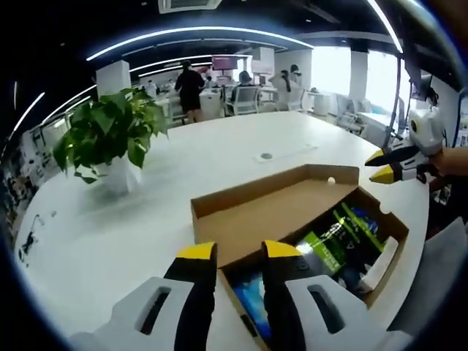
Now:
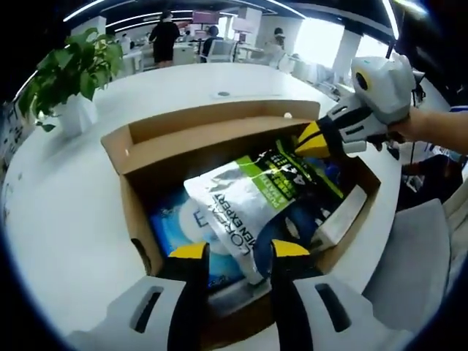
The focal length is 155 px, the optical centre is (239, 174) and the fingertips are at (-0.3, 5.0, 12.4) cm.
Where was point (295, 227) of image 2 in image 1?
[343, 282]
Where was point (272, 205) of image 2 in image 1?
[330, 270]
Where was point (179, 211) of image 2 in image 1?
[258, 284]
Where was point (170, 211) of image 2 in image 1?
[250, 284]
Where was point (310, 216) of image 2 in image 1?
[355, 272]
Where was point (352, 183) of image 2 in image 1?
[387, 233]
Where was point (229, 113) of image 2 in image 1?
[279, 183]
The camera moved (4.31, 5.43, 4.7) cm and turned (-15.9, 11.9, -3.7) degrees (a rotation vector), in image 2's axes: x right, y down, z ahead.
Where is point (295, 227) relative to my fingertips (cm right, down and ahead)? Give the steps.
In image 1: (343, 282)
Lens distortion: too large to triangulate
Depth ~ 14.4 cm
Right of the camera ~ 5.6 cm
Down from the camera ~ 5.5 cm
From the fingertips = (right, down, depth) - fingertips = (5.6, 5.5, 14.4) - (-0.3, 5.0, 12.4) = (5.9, 0.5, 2.0) cm
Would closing now pinch that exact spot? no
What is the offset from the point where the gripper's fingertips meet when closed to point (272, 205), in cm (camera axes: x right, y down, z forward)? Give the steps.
In image 1: (330, 270)
Lens distortion: too large to triangulate
Depth ~ 15.4 cm
Right of the camera = (x - centre x) * depth / focal length = (272 - 239) * 15.4 / 155 = 3.3 cm
Down from the camera = (y - centre y) * depth / focal length = (205 - 174) * 15.4 / 155 = 3.1 cm
From the fingertips = (right, down, depth) - fingertips = (3.3, 3.1, 15.4) - (-0.3, 5.0, 12.4) = (3.6, -1.9, 3.0) cm
Would closing now pinch that exact spot? no
